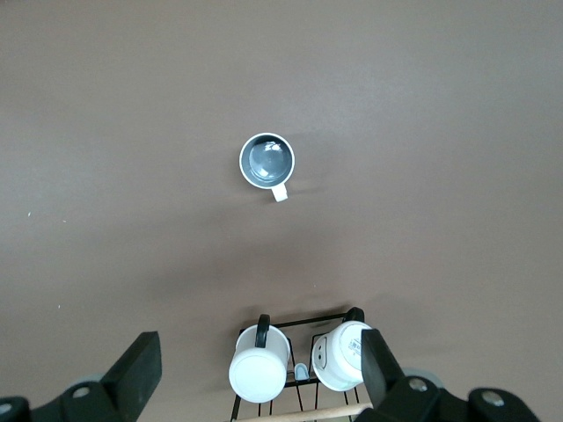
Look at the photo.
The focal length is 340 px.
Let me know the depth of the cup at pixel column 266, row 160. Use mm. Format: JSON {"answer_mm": 585}
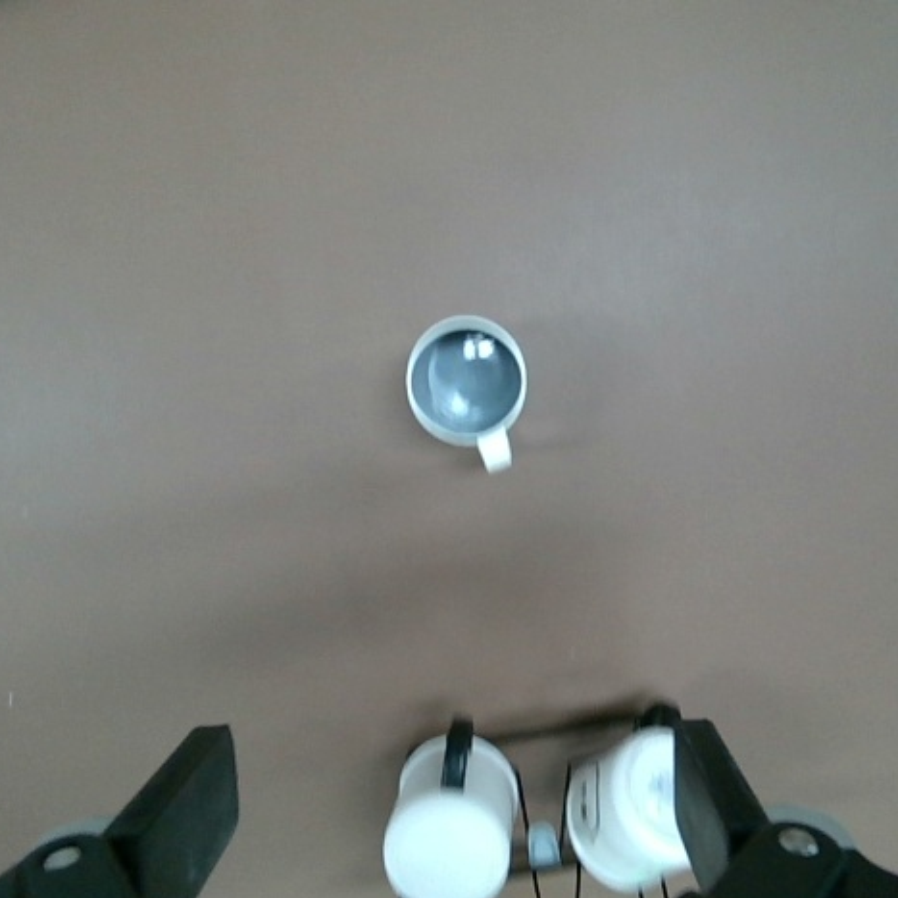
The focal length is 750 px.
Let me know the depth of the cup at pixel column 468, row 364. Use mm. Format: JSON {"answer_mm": 583}
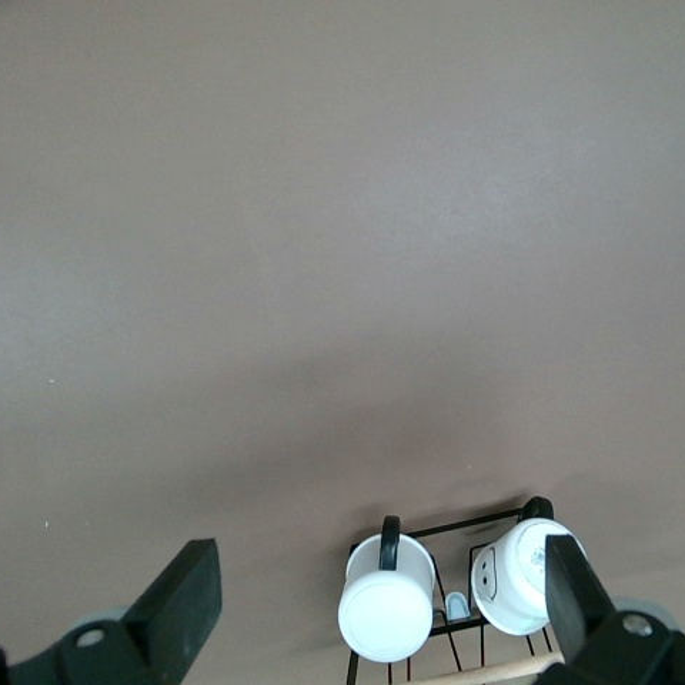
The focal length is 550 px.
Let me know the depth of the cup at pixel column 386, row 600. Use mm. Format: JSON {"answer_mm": 503}
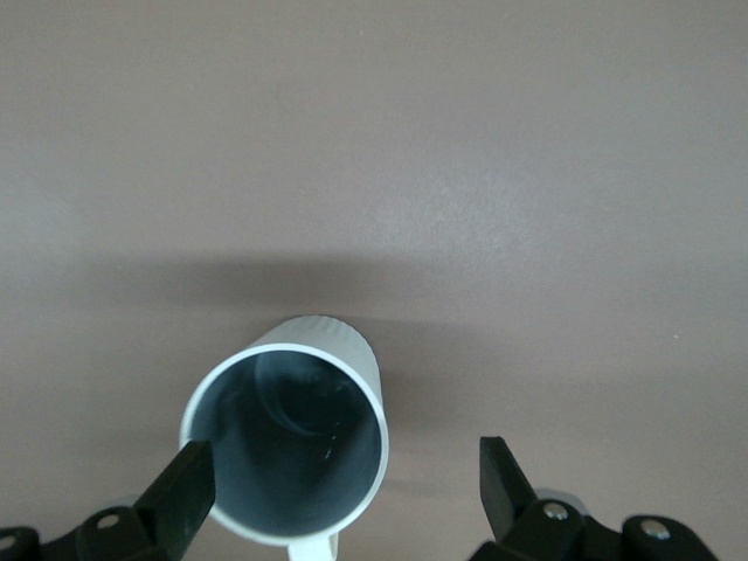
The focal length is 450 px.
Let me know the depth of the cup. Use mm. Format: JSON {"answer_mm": 256}
